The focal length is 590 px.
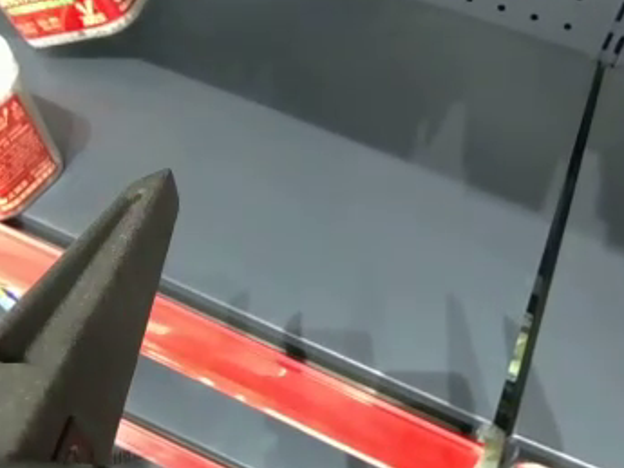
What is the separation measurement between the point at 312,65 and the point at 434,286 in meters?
0.180

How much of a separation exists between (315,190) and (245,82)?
10.0 cm

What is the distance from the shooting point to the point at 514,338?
0.291 meters

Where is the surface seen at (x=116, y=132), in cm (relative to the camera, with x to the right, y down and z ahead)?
(-11.6, -6.1, 36.7)

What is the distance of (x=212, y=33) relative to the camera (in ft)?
1.366

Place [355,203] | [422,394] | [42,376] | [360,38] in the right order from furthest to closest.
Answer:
[360,38]
[355,203]
[422,394]
[42,376]

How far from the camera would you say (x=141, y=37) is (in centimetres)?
41.4

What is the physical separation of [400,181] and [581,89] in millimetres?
155

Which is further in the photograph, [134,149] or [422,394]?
[134,149]

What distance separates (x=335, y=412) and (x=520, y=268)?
0.407 ft

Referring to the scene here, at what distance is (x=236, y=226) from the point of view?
12.99 inches

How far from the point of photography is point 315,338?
0.293 meters

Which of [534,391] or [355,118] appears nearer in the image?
[534,391]

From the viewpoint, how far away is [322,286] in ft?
1.015

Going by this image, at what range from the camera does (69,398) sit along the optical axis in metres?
0.081

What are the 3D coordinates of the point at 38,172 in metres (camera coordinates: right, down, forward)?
(-0.144, -0.033, 0.328)

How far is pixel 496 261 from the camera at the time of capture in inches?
12.43

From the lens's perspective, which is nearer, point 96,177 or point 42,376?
point 42,376

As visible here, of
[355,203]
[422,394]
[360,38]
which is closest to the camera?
[422,394]

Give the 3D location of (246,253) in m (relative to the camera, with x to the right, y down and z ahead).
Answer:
(-0.033, 0.011, 0.321)

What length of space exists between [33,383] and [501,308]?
261 millimetres

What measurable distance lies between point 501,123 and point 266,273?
0.594 feet

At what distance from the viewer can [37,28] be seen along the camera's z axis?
1.238ft
